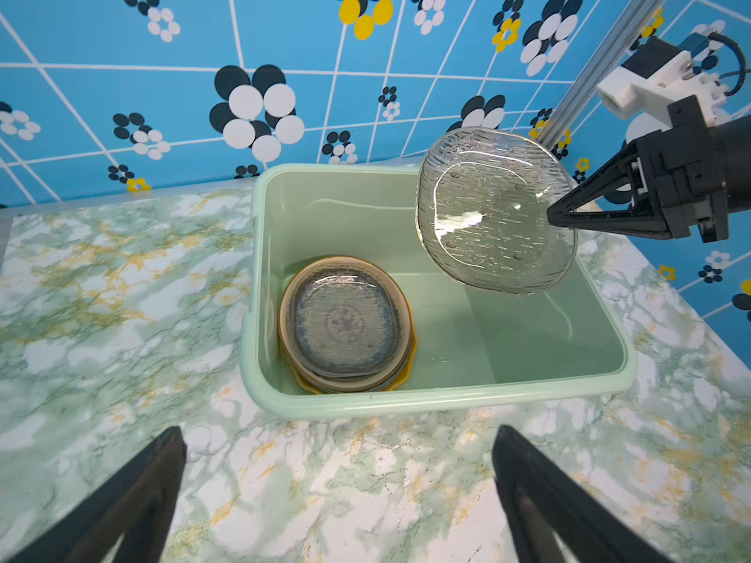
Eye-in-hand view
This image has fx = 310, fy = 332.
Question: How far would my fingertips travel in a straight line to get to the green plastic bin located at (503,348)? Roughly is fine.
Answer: I estimate 17 in.

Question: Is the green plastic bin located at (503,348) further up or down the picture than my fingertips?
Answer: In the picture, the green plastic bin located at (503,348) appears further up.

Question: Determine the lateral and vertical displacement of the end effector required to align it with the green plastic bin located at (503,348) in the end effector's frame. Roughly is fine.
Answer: It's 10 in to the right and 8 in down in the gripper's frame.

